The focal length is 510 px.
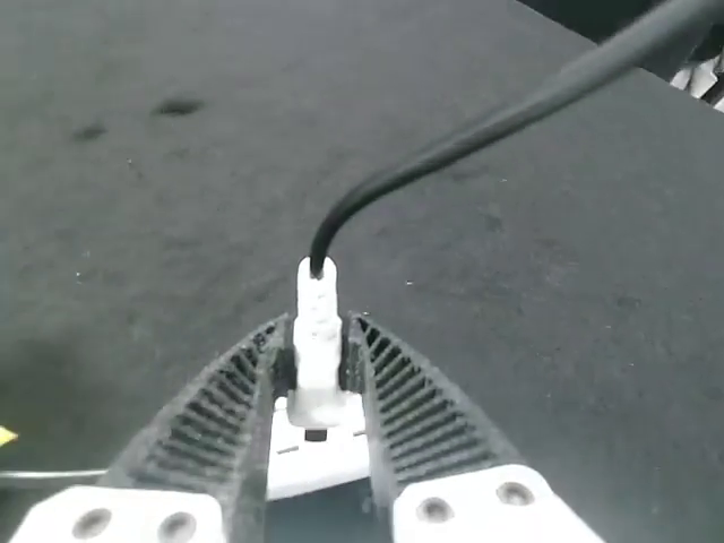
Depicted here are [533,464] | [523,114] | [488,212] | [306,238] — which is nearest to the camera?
[523,114]

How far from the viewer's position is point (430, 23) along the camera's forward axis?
0.347 meters

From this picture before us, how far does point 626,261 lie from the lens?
0.777 ft

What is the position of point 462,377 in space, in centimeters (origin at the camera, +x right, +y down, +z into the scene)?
(3.9, 4.1, 18.9)

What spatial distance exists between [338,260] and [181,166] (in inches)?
3.41

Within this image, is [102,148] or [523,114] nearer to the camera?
[523,114]

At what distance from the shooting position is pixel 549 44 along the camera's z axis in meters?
0.350

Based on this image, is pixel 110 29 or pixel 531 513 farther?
pixel 110 29

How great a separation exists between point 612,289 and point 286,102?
185mm

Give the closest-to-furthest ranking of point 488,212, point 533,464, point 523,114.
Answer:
1. point 523,114
2. point 533,464
3. point 488,212

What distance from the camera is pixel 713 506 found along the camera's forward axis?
173mm

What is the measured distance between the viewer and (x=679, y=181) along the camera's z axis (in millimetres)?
280

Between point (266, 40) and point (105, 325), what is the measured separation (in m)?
0.205

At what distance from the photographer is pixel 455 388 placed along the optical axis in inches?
3.97

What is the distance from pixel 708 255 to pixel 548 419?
134 mm

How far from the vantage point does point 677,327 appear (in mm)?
218

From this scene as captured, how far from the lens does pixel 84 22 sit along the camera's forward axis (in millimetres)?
295

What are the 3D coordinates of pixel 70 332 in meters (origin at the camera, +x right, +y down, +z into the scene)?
(-0.098, 0.023, 0.178)

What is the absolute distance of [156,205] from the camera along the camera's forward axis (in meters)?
0.218

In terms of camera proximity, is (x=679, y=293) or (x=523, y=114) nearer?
(x=523, y=114)

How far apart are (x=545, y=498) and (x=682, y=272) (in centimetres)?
20.7

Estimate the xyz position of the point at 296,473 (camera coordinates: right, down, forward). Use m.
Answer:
(-0.016, 0.058, 0.143)

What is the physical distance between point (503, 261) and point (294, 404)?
0.133 m
